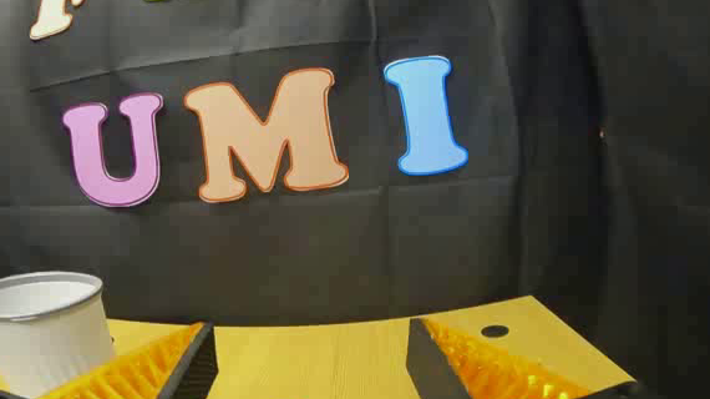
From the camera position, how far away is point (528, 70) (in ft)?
2.864

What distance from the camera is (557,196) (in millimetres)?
902

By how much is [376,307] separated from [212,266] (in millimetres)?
387

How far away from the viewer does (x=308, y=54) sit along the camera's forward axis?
85.9 cm

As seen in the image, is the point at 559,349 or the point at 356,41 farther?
the point at 356,41

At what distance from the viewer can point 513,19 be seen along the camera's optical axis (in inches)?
33.73

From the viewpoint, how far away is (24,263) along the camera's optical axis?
33.62 inches

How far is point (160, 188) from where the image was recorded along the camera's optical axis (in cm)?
86.5

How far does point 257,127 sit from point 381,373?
61.7 cm

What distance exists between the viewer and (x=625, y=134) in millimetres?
830

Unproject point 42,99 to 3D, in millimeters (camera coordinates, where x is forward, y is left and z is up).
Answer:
(834, 825, 304)

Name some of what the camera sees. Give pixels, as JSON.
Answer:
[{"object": "bin", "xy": [42, 327]}]

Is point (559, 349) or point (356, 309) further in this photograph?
point (356, 309)

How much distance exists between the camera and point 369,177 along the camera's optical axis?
0.881 metres

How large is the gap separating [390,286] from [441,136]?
389mm

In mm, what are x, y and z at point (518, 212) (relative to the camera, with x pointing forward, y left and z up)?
(899, -381, -35)

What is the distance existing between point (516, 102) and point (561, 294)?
21.35 inches
